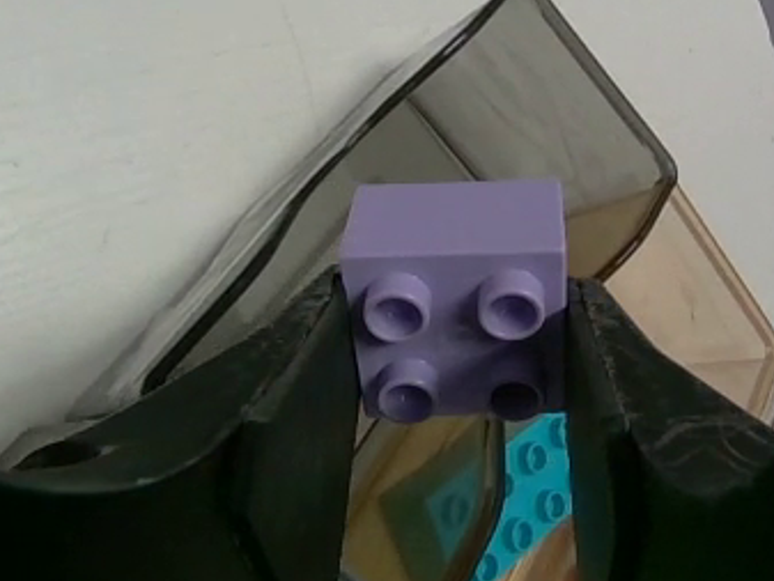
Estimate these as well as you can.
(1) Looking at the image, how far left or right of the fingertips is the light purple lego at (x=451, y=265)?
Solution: Left: 0.001 m.
